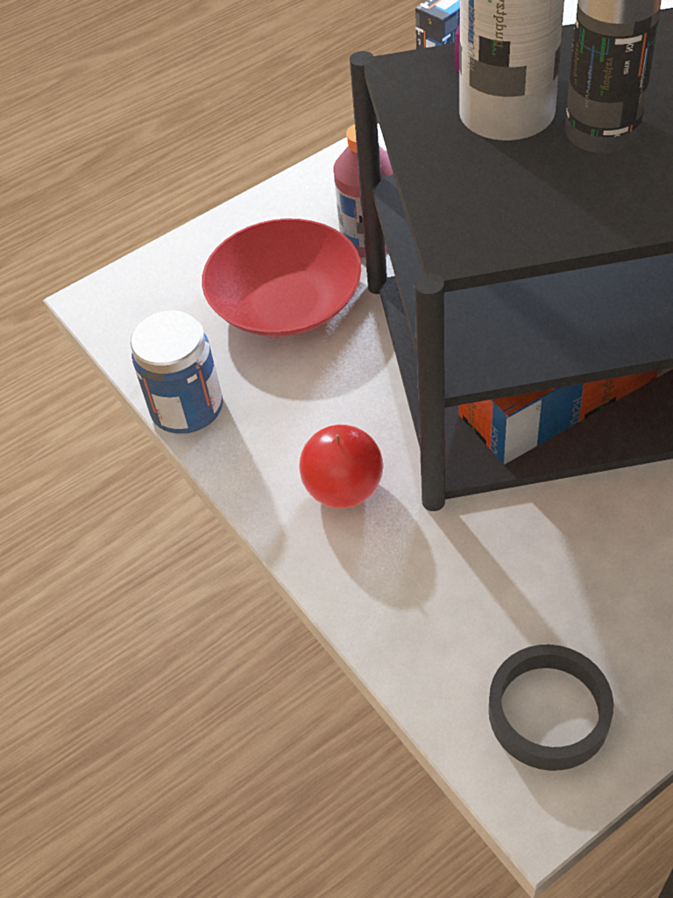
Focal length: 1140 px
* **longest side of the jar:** 4.6 inches
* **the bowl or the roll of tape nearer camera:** the roll of tape
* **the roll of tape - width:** 3.7 inches
